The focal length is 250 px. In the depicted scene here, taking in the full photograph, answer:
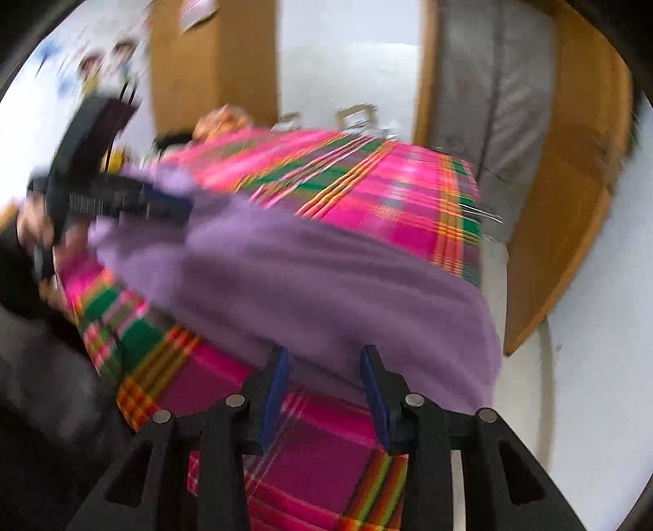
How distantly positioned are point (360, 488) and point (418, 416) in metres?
0.056

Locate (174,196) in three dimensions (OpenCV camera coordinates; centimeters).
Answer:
(-15.8, -9.6, 21.8)

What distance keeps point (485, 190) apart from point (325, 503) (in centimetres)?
188.6

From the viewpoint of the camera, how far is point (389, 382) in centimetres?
8.9

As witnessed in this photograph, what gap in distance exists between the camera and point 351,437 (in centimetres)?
10.5

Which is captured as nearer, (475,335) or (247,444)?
(247,444)

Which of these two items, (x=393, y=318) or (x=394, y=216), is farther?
(x=394, y=216)

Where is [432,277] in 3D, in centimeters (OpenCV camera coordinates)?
(7.7, -0.6, 16.7)

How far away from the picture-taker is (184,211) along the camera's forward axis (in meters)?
0.197

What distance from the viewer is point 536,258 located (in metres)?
0.846

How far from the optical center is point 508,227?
4.681ft

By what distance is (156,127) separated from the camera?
1.307m

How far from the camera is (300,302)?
0.492ft

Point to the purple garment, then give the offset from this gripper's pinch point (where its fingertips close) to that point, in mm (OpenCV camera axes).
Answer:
[327,286], offset (1, -37, 29)

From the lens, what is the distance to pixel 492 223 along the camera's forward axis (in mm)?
1496

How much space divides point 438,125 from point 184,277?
5.700 ft

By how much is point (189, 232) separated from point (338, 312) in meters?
0.169

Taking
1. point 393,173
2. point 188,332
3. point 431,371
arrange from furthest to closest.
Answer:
point 393,173 → point 188,332 → point 431,371
